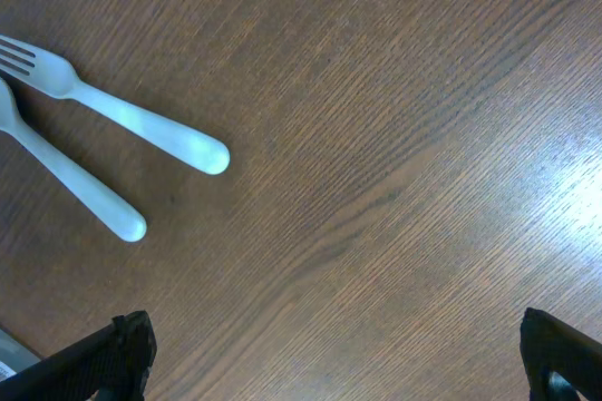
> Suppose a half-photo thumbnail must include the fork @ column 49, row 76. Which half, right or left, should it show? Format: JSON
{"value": "left"}
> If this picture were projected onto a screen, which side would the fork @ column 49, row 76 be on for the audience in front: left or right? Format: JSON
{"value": "left"}
